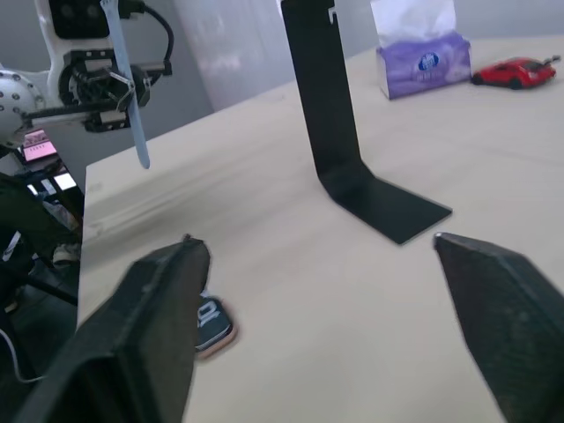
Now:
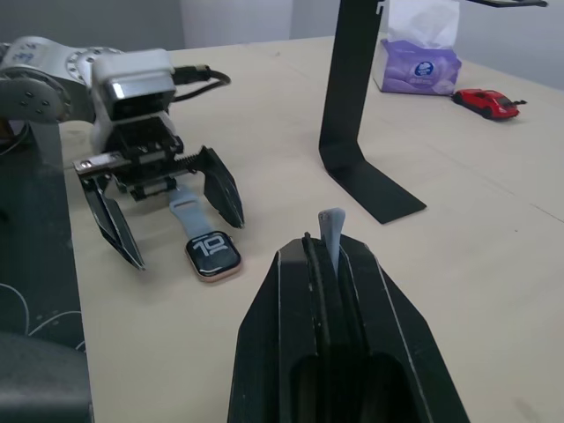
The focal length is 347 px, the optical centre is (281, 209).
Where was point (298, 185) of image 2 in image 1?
[302, 223]
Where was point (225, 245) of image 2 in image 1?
[216, 311]
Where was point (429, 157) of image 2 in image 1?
[451, 152]
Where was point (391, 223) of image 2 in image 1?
[411, 240]
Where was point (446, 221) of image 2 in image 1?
[481, 222]
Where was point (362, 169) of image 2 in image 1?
[373, 188]
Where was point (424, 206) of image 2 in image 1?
[449, 212]
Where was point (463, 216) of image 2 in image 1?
[502, 211]
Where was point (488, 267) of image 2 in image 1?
[548, 269]
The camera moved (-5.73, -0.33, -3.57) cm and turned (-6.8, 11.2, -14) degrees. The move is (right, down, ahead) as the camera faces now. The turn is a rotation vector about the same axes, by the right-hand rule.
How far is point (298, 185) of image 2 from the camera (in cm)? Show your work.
In image 1: (302, 223)
Lens distortion: small
With the camera's turn undone = (302, 223) rotated by (6.8, -11.2, 14) degrees = (235, 178)
Parallax in x = 235 − 298 = -63 px
Pixels from centre = 235 − 281 = -46 px
Depth = (focal length × move right − pixels from centre × move ahead) / parallax = (347 × (-5.73) − (-46) × (-3.57)) / (-63) = (-1988.31 − 164.22) / (-63) = -2152.53 / (-63) = 34.2 cm
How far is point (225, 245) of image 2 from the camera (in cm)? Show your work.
In image 1: (216, 311)
Lens distortion: small
With the camera's turn undone = (216, 311) rotated by (6.8, -11.2, 14) degrees = (126, 245)
Parallax in x = 126 − 225 = -99 px
Pixels from centre = 126 − 281 = -155 px
Depth = (focal length × move right − pixels from centre × move ahead) / parallax = (347 × (-5.73) − (-155) × (-3.57)) / (-99) = (-1988.31 − 553.35) / (-99) = -2541.66 / (-99) = 25.7 cm
